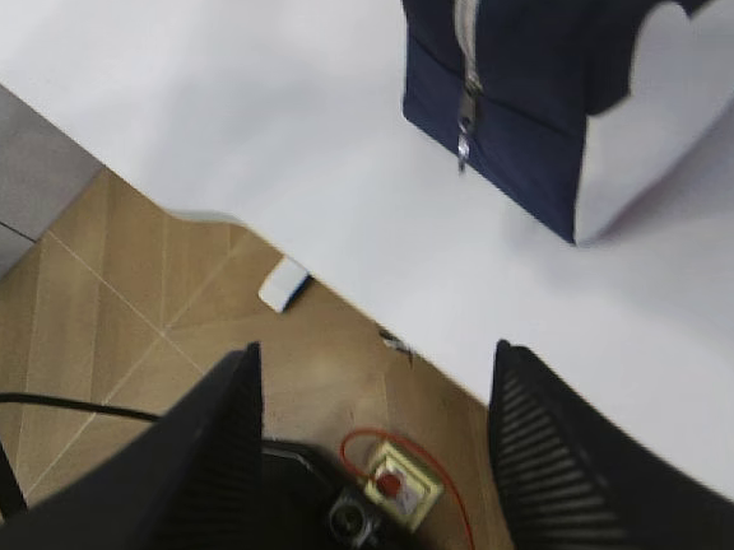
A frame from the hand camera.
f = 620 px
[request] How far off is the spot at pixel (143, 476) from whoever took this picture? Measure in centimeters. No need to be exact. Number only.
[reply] 8
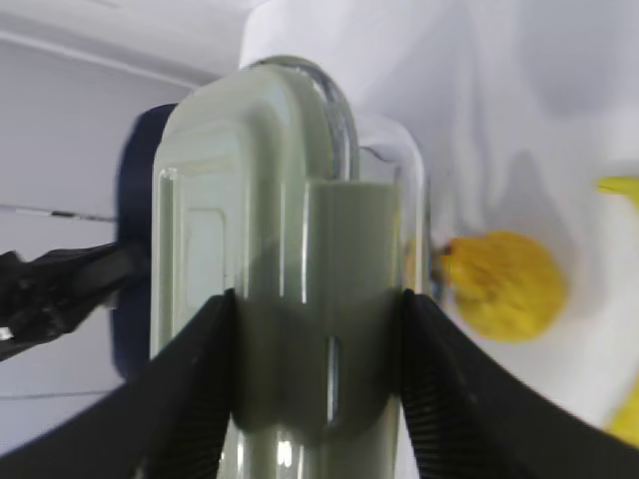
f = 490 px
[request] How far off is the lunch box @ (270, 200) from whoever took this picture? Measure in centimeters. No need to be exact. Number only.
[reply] 11
